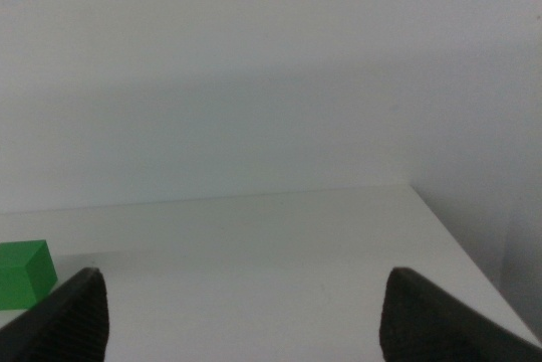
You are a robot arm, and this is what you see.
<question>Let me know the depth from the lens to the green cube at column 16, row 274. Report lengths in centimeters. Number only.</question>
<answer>44.9</answer>
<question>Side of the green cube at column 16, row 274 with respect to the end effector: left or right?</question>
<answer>left</answer>
